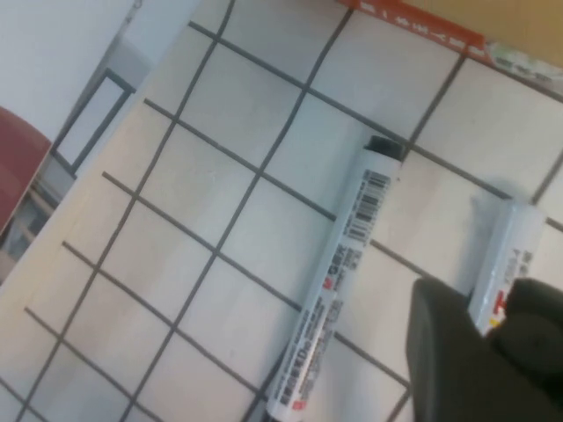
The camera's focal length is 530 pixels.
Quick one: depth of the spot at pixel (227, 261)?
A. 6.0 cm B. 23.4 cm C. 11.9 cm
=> B
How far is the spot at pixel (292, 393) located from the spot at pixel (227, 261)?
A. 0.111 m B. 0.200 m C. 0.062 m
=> C
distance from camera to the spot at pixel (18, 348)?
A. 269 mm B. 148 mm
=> A
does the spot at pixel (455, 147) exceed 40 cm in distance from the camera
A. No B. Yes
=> A
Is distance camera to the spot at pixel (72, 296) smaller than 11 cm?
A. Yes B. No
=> B
